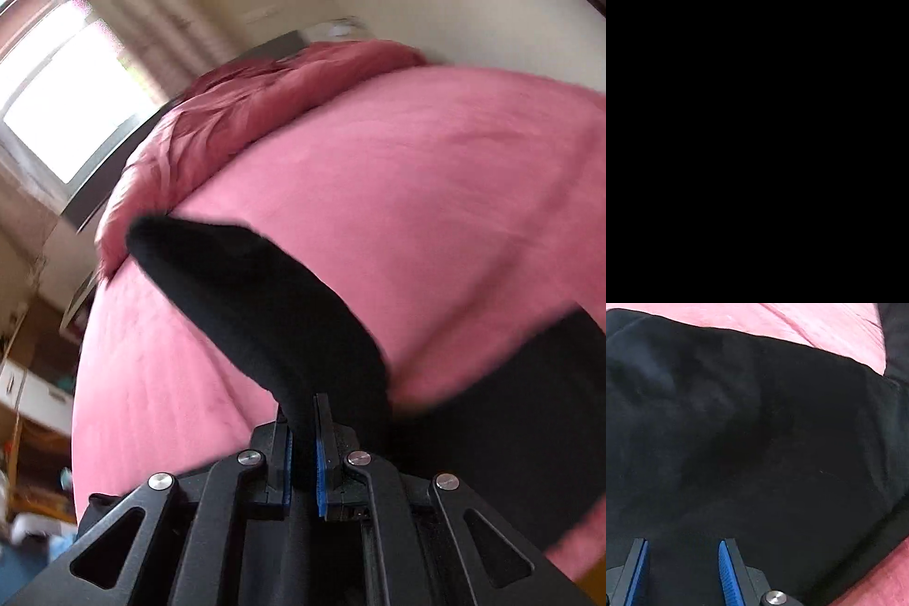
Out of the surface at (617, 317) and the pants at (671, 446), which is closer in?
the pants at (671, 446)
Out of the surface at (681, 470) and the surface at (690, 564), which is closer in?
the surface at (690, 564)
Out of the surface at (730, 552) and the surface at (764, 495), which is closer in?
the surface at (730, 552)
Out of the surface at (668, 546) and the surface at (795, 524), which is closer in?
the surface at (668, 546)
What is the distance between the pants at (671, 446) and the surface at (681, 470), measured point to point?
~1.4 centimetres
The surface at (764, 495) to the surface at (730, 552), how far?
~5.7 centimetres
